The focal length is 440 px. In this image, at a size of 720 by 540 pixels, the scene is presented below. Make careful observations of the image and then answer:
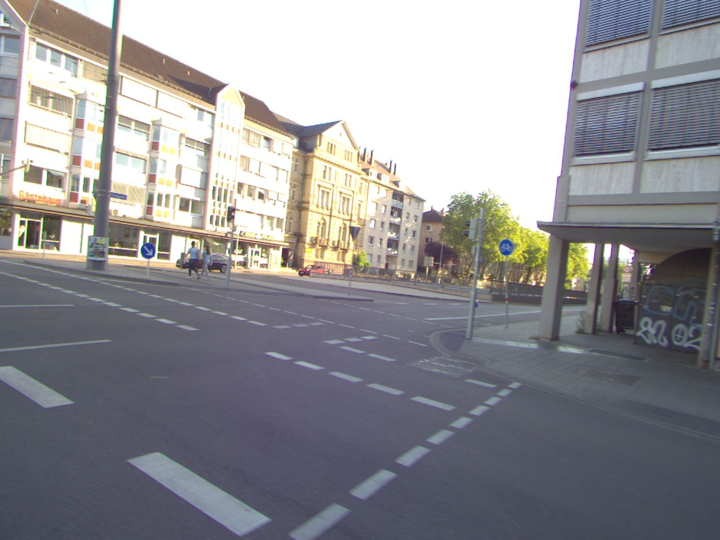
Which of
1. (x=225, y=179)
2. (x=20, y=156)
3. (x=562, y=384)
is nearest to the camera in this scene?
(x=562, y=384)

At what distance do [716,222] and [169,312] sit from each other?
13.1 m

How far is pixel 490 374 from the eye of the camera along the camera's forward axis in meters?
8.37

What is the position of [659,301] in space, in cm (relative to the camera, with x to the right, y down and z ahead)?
(925, 96, 1427)

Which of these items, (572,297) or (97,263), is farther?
(572,297)

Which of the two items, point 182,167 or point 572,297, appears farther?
point 572,297

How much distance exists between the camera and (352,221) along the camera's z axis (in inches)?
2697

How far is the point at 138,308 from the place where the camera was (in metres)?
10.3

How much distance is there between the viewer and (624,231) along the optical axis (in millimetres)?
10481

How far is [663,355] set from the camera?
12.7 metres

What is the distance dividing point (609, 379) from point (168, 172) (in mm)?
46267

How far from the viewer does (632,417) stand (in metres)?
6.50

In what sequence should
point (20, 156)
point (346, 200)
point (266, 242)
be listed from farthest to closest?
point (346, 200) → point (266, 242) → point (20, 156)

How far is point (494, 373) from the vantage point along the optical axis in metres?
8.43

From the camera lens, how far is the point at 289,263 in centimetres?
6147

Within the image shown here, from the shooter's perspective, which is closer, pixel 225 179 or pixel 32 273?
pixel 32 273

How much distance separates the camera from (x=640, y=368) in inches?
401

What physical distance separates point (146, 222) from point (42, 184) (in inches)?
337

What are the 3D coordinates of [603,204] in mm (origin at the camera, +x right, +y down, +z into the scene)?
(6587, -1690, 12487)

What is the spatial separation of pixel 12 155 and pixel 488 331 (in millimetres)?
36879

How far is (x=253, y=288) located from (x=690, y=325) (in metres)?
16.3

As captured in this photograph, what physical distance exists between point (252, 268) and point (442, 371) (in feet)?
153

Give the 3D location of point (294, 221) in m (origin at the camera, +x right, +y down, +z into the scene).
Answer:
(-9.09, -6.44, 61.06)
